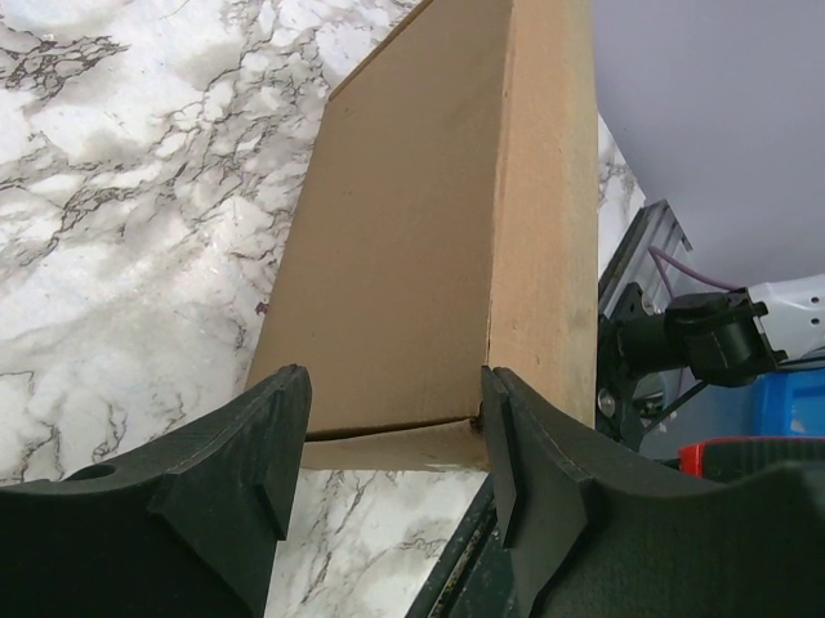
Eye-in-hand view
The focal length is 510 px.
The gripper needs to line up with the box @ (440, 256); what side-to-side move does that take? (in metres)
right by 0.016
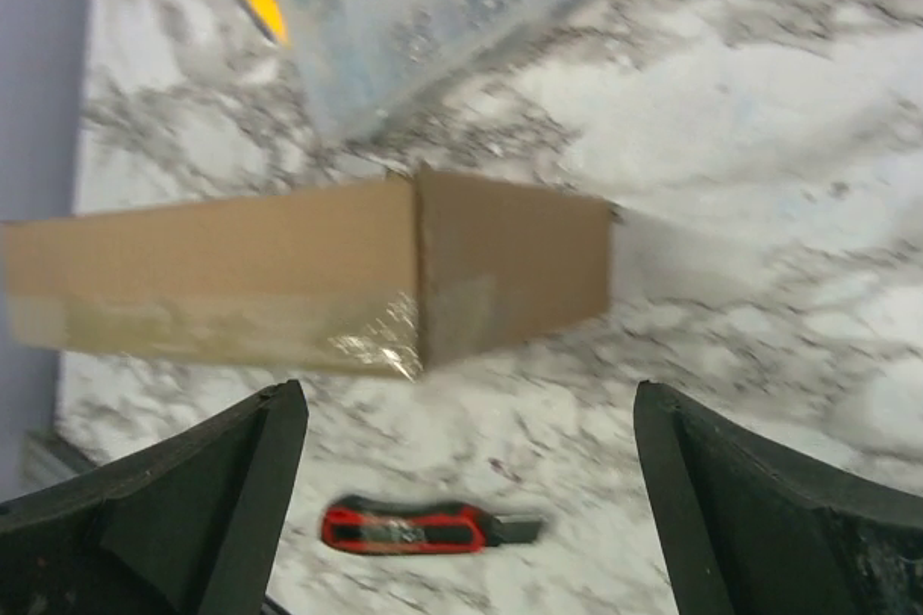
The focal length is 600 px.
The gripper needs to line up with the red box cutter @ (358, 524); what side-to-side move does that take? (in metres)
left by 0.087
